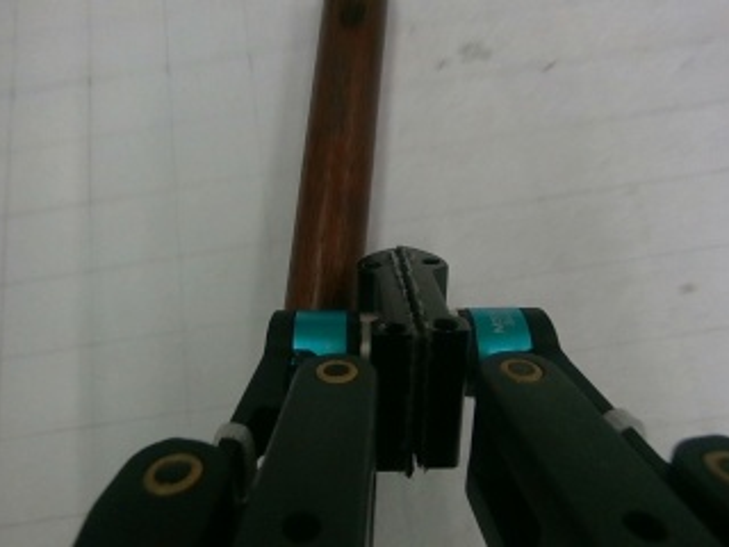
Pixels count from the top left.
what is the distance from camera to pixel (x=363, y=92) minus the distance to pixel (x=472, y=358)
around 49 mm
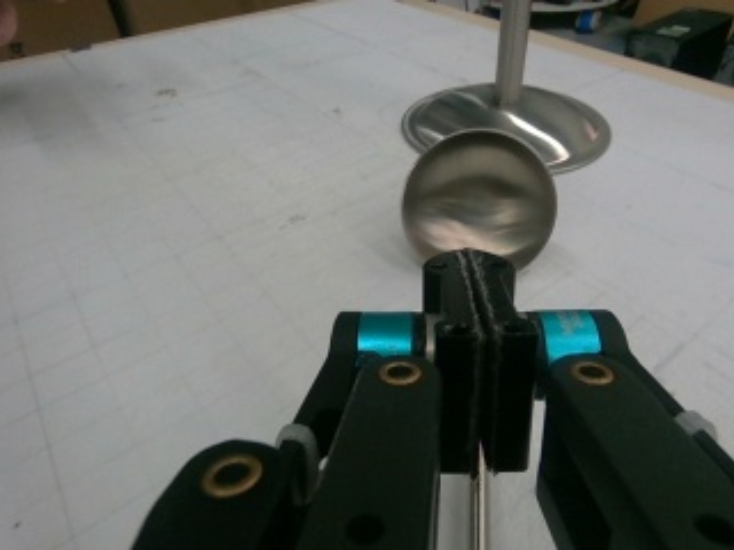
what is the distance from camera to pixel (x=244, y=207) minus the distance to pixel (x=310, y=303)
around 65 mm
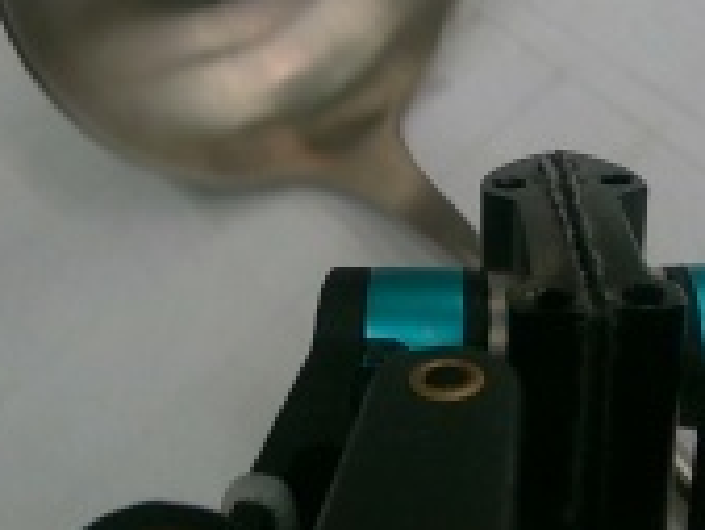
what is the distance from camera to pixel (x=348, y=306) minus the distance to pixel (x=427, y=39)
around -66 mm
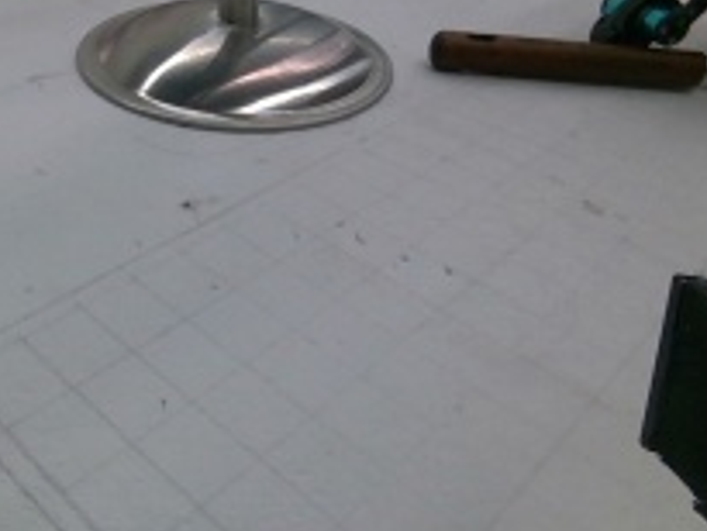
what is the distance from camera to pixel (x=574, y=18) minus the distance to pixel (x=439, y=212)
around 205 mm
